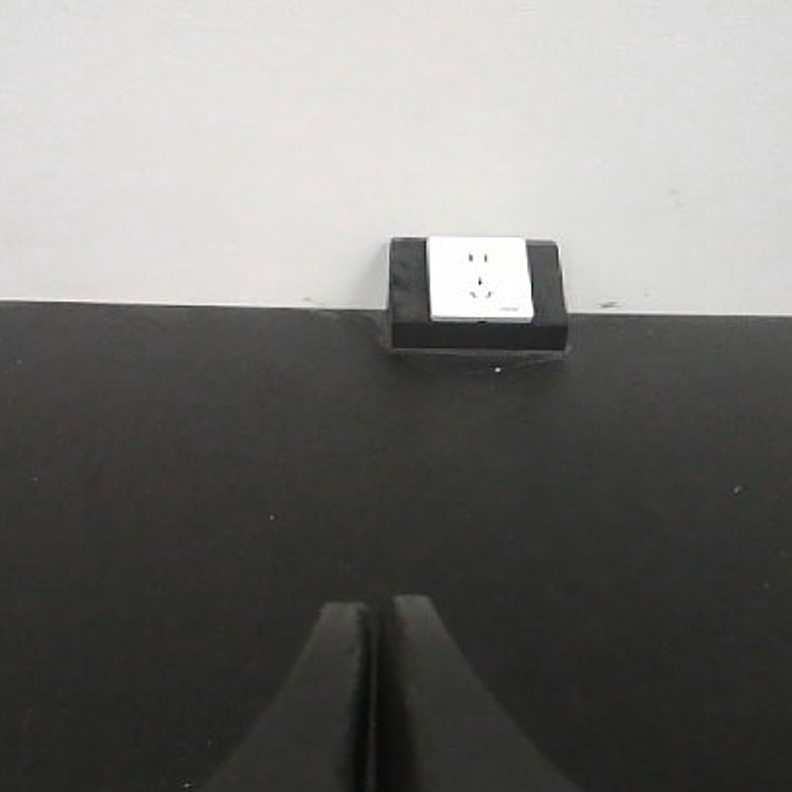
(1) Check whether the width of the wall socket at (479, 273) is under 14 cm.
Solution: yep
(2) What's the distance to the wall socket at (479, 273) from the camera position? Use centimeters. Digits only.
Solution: 80.3
